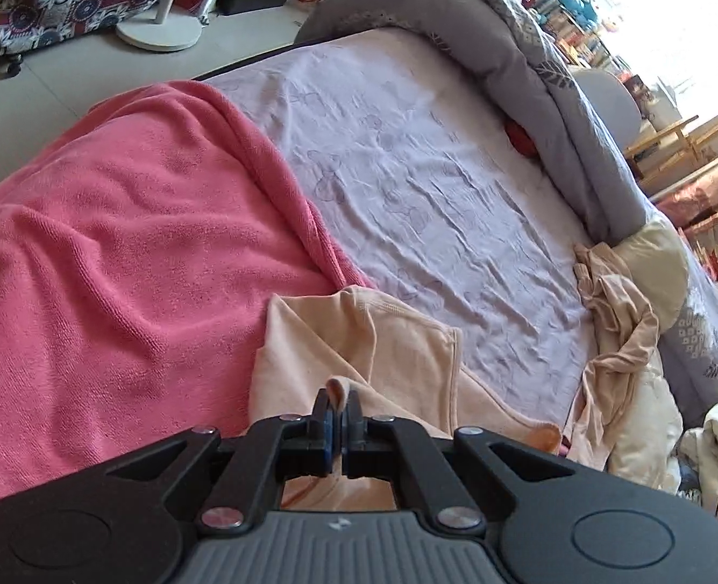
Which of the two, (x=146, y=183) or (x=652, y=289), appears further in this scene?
(x=652, y=289)

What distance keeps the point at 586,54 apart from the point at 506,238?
7.787 feet

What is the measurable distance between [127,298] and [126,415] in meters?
0.060

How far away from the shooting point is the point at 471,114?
2.045ft

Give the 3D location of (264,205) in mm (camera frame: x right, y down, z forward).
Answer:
(-64, -59, 267)

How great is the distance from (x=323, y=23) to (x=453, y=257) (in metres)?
0.571

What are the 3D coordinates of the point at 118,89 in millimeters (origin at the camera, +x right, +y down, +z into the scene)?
(-637, -555, 844)

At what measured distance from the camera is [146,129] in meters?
0.232

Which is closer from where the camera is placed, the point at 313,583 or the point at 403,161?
the point at 313,583

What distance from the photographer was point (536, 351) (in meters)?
0.454

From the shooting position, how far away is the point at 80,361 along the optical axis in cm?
15.7

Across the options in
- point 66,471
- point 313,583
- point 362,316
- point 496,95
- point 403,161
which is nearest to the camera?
point 313,583

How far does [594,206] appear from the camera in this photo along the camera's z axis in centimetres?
74.4

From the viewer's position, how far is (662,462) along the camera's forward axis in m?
0.523

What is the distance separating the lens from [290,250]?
0.884ft

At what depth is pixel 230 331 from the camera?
22.1cm

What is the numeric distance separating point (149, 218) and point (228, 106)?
0.381 feet

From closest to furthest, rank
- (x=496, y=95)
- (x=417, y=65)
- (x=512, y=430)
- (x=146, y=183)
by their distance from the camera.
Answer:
1. (x=146, y=183)
2. (x=512, y=430)
3. (x=417, y=65)
4. (x=496, y=95)

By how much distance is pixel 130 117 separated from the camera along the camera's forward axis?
0.234 meters

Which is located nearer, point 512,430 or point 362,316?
point 362,316

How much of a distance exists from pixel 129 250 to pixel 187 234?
0.119ft

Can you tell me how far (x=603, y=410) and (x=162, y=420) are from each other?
0.592 m

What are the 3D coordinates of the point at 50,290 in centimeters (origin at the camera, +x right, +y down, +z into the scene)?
(-15.1, -0.2, 15.6)
